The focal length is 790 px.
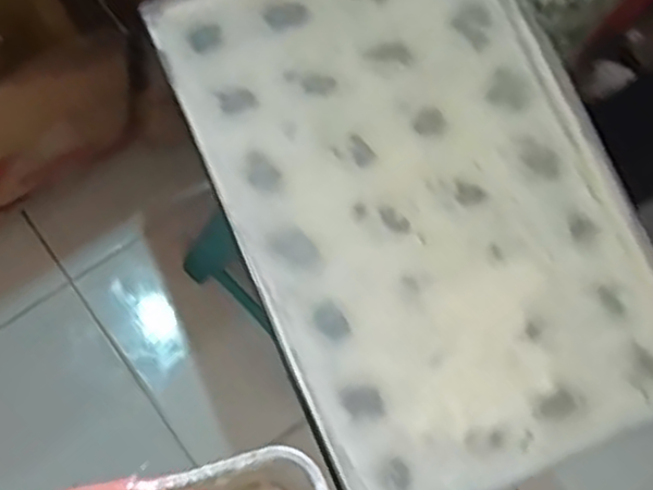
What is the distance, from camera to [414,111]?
91.8cm

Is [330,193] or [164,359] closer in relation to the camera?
[330,193]

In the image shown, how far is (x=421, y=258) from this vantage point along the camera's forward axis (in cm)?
86.3

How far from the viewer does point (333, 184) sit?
87.2 cm

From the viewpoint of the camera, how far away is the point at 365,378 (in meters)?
0.81

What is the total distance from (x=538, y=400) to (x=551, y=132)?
296 millimetres

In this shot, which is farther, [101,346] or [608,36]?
[608,36]

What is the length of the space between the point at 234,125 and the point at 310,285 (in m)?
0.19

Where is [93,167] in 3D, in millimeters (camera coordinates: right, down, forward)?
(-361, -121, 1195)

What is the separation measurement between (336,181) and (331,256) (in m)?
0.09

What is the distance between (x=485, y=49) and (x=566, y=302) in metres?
0.29

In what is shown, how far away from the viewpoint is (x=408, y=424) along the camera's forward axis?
80.7cm

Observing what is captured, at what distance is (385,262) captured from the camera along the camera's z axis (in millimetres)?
852

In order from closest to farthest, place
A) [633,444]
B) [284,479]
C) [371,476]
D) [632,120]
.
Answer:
[284,479] < [371,476] < [632,120] < [633,444]

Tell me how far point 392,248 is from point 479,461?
0.760 feet

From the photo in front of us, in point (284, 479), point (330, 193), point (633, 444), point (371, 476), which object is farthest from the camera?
point (633, 444)

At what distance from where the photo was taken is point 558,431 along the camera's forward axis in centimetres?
83.8

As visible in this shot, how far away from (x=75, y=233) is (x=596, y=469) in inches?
36.10

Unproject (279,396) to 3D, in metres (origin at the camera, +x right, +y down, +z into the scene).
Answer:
(-0.080, 0.250, 1.289)

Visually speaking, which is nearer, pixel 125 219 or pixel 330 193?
pixel 330 193

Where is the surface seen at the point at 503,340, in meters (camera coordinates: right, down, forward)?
(0.177, 0.101, 0.860)

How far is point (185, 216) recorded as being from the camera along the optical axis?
1.27 m

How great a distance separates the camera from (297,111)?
0.89 meters
